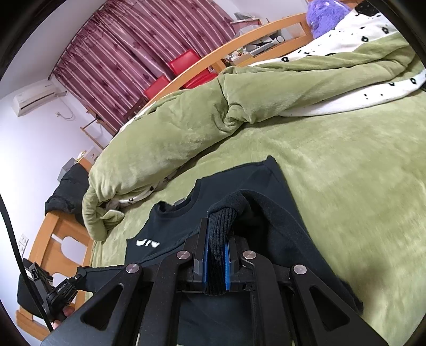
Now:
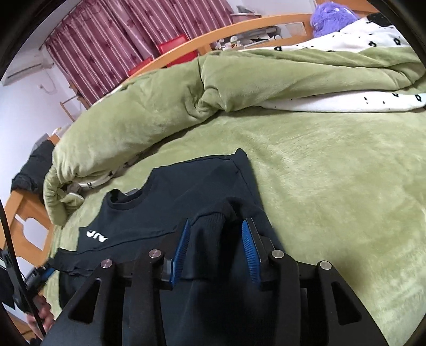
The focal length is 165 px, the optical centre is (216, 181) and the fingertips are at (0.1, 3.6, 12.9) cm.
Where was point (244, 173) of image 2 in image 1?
[276, 174]
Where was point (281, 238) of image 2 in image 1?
[308, 218]
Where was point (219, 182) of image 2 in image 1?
[256, 183]
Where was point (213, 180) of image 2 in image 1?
[252, 182]
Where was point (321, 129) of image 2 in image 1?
[331, 129]
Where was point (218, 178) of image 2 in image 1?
[255, 181]
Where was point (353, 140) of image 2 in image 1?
[357, 135]
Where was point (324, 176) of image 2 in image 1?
[336, 168]
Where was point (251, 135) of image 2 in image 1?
[276, 142]
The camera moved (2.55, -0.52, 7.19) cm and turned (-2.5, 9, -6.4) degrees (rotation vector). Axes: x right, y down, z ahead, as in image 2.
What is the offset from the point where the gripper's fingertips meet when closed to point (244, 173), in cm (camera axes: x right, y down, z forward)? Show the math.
In image 1: (276, 174)
Lens distortion: small
Corrected for the turn = (276, 174) rotated by (2.5, -9, 6.4) degrees = (249, 172)
Shift in x = 249 - 244 = 5 px, too small to triangulate
Depth: about 23.2 cm
Right of the camera = (x - centre x) * depth / focal length = (244 - 216) * 23.2 / 165 = 3.9 cm
Down from the camera = (y - centre y) * depth / focal length = (173 - 181) * 23.2 / 165 = -1.1 cm
Offset = (right, down, depth) - fingertips = (3.9, -1.1, 23.2) - (0.1, 3.6, 12.9) = (3.8, -4.7, 10.3) cm
If I closed now, would that point be between the fingertips? no
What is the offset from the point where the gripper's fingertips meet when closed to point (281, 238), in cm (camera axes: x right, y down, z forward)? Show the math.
In image 1: (308, 218)
Lens distortion: too large to triangulate
Depth: about 17.4 cm
Right of the camera: about 7.5 cm
Down from the camera: about 6.6 cm
Offset = (right, down, depth) - fingertips = (7.5, 6.6, 17.4) - (0.1, 3.6, 12.9) = (7.4, 3.0, 4.5) cm
If I closed now, would that point be between the fingertips? no
